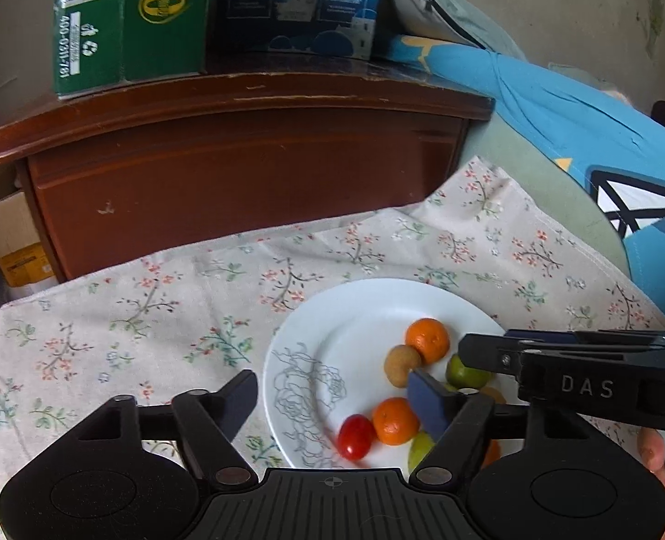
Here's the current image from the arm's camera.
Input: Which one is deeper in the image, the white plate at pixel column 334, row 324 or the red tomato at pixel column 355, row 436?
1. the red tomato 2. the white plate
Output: 2
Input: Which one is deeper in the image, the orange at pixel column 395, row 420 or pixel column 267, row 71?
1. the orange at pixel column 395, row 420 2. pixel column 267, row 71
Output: 2
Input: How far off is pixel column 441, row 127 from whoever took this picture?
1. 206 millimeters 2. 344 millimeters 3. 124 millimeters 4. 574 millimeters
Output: 2
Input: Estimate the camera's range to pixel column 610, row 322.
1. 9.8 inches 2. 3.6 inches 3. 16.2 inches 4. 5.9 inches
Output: 1
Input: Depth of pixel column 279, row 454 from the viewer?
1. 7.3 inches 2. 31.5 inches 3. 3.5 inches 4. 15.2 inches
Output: 1
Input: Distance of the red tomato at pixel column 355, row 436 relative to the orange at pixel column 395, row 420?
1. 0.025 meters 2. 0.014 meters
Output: 1
